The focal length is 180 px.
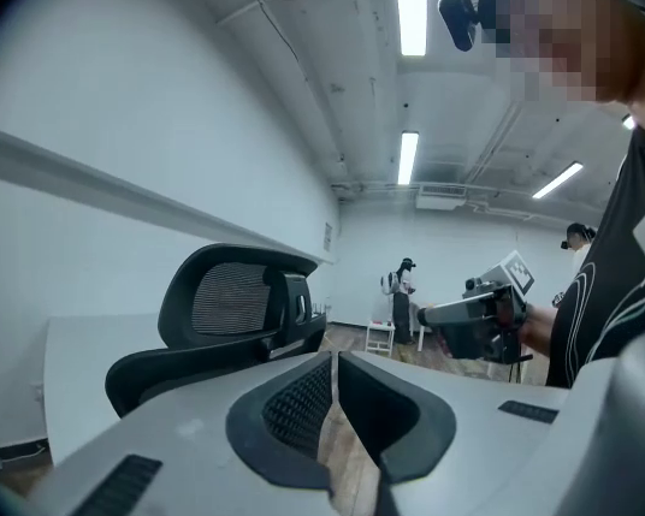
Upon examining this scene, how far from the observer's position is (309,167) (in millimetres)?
2599

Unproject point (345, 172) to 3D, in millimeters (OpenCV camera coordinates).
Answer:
(404, -1513, 3027)

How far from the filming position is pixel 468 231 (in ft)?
10.54

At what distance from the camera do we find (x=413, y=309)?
10.339ft

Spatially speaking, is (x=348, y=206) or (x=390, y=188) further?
(x=348, y=206)

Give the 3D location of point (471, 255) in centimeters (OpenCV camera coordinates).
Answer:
(310.0, -7.1, 313.6)

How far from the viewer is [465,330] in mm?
167

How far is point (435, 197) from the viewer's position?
9.752ft

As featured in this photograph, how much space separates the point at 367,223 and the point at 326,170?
152.5cm

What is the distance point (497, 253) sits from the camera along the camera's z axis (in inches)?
115.30

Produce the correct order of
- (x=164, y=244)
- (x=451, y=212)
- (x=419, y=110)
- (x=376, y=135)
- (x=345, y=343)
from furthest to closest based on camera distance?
(x=451, y=212) > (x=345, y=343) > (x=376, y=135) > (x=419, y=110) > (x=164, y=244)

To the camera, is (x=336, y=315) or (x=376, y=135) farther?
(x=336, y=315)

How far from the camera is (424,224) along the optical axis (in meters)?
3.56

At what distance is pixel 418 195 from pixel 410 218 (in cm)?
63.4

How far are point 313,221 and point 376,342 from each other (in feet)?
6.96

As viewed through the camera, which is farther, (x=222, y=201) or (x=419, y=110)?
(x=419, y=110)

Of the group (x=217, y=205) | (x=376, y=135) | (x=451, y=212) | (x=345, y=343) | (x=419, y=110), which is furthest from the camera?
(x=451, y=212)

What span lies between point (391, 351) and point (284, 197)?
8.521ft

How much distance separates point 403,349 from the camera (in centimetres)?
249.1

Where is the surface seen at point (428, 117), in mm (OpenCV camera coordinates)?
(1406, -1920, 1874)

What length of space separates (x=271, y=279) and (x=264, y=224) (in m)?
1.60

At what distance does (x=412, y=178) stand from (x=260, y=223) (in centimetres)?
317.2

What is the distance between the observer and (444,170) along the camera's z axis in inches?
111.93
